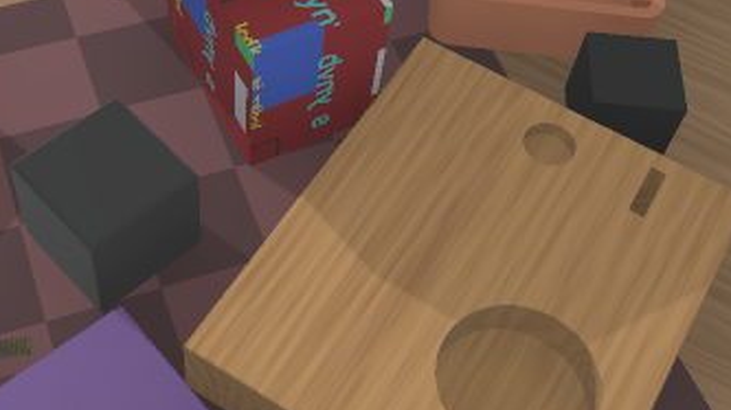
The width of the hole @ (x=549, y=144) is 0.017 m.
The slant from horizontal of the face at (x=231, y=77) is 90 degrees.
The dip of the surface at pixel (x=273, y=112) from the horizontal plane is 90 degrees.
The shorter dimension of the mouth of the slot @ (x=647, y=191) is 0.005 m.
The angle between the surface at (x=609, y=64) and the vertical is 90 degrees.
